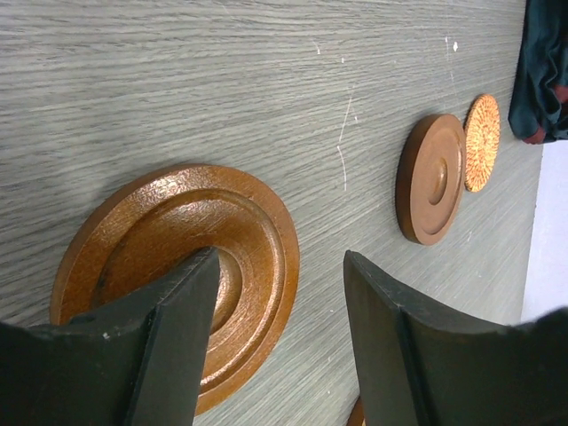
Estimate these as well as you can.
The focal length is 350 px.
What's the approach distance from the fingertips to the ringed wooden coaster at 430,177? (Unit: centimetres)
around 12.2 centimetres
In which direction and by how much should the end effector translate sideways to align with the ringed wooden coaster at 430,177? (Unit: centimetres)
12.1 centimetres to the right
